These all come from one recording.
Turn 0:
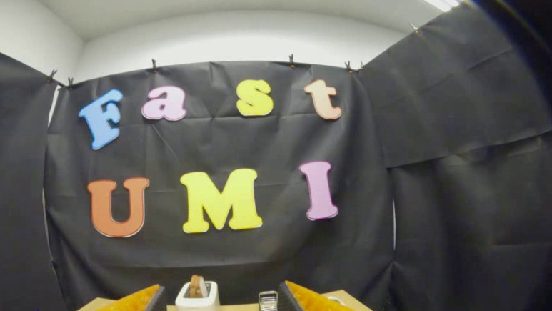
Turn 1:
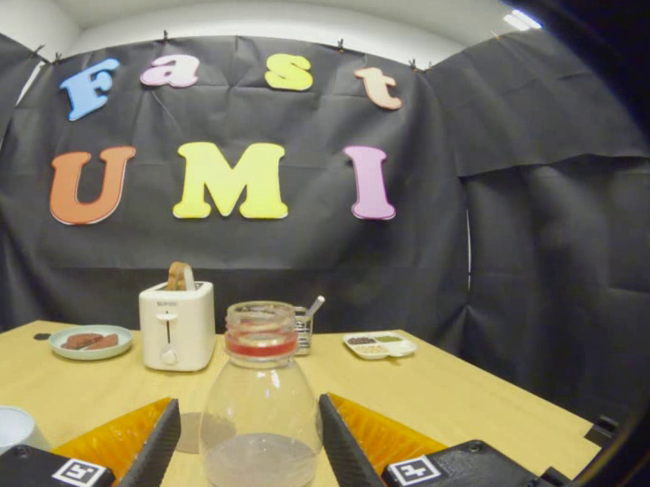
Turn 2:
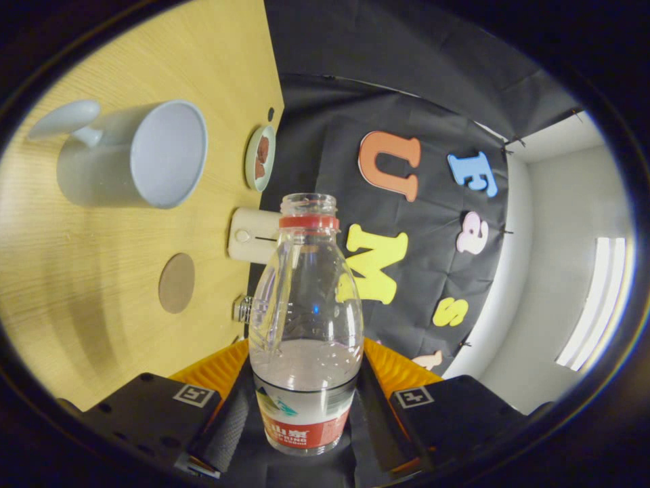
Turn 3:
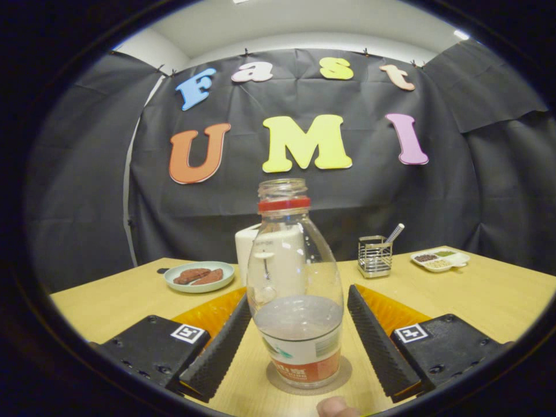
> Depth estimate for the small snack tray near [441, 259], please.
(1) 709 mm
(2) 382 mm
(2) 382 mm
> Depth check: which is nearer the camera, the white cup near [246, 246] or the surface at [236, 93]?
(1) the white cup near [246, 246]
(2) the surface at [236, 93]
(1) the white cup near [246, 246]
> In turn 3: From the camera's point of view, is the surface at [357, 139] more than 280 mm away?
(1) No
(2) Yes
(2) Yes
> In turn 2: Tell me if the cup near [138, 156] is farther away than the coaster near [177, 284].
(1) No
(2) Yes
(1) No
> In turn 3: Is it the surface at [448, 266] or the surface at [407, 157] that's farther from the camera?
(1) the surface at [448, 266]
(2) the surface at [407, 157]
(2) the surface at [407, 157]
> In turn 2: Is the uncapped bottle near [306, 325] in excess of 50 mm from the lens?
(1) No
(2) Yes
(2) Yes
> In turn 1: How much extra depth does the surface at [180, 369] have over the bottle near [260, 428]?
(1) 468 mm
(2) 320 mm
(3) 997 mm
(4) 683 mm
(2) 320 mm
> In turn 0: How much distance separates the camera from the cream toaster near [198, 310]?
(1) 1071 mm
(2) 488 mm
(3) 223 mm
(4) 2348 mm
(2) 488 mm
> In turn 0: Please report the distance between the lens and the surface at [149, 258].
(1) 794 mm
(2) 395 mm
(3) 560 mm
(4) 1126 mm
(1) 794 mm
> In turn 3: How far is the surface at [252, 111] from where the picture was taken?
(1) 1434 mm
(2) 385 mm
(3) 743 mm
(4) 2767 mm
(3) 743 mm
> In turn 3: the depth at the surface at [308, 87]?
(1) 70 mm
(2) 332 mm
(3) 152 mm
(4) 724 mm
(4) 724 mm
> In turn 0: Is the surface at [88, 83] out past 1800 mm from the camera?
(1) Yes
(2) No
(2) No
